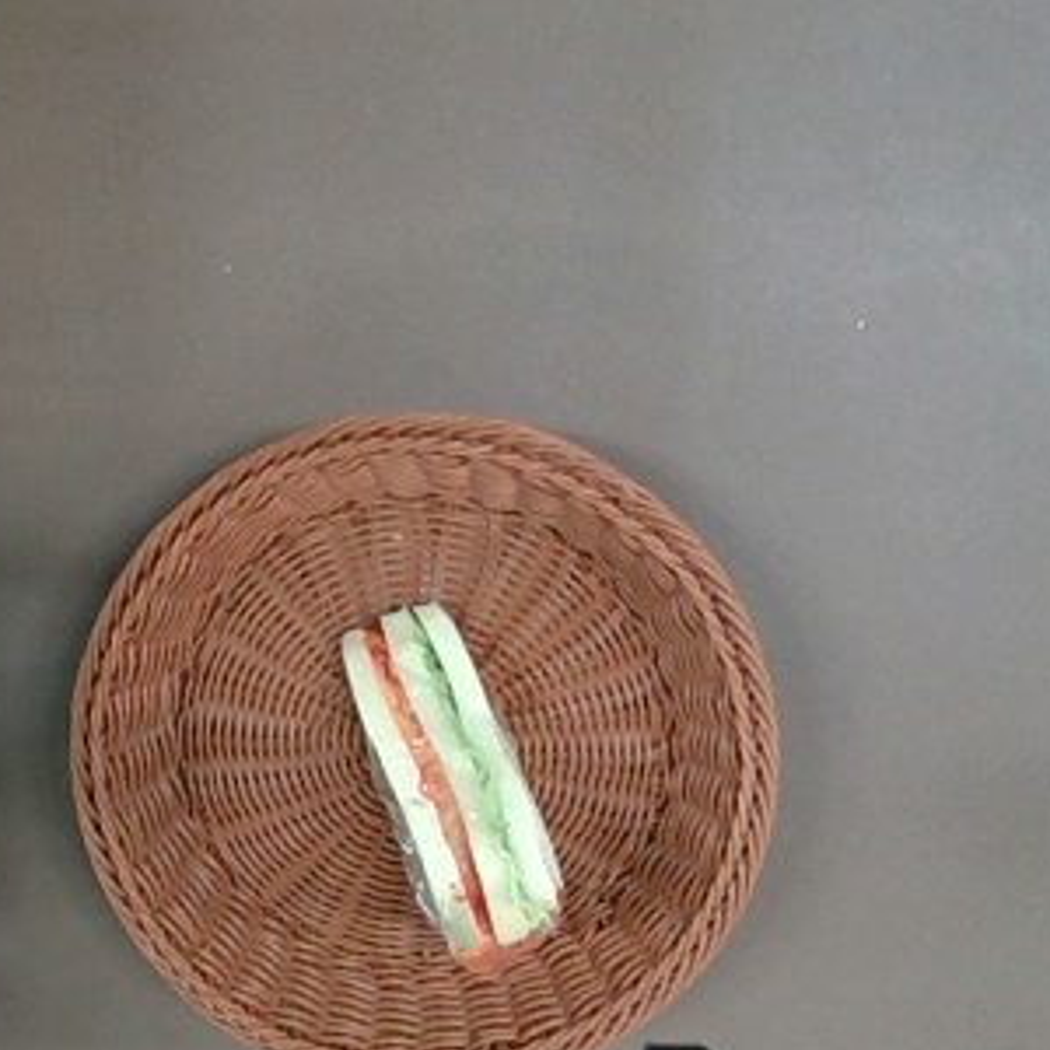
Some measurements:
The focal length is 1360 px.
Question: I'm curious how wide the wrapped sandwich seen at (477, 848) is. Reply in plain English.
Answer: Approximately 5.4 cm.

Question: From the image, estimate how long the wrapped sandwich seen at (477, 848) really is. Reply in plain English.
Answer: Around 14.8 cm, longest side.

